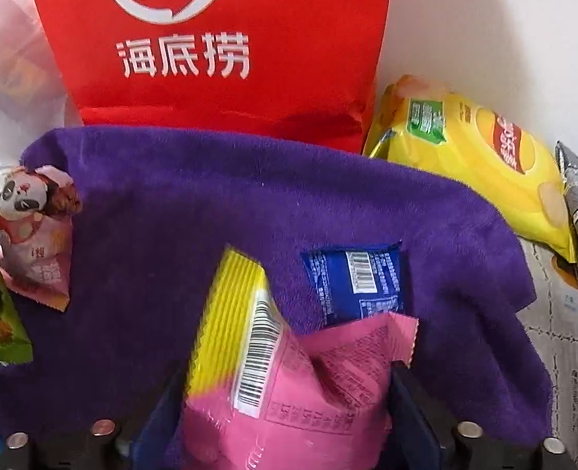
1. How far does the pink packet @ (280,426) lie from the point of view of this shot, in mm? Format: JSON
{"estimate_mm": 69}
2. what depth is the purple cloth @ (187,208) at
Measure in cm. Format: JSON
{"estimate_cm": 19.5}
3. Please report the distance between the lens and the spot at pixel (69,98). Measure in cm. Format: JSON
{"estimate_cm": 22.3}
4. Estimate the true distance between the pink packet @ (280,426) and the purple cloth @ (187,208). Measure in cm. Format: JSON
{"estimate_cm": 15.5}
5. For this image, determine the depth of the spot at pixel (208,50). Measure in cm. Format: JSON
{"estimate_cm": 15.1}
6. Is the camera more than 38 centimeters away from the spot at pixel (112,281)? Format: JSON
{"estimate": false}
